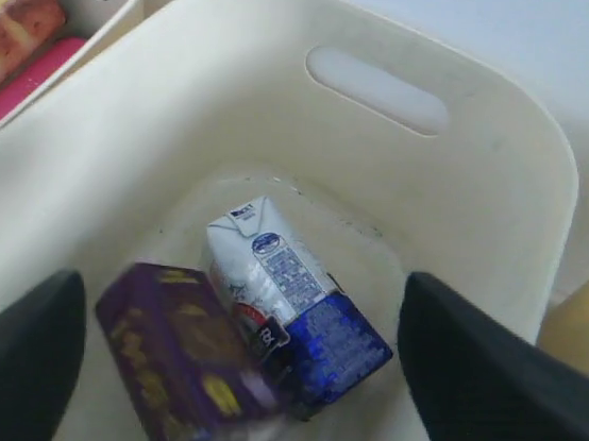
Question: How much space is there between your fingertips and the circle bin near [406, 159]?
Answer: 174 mm

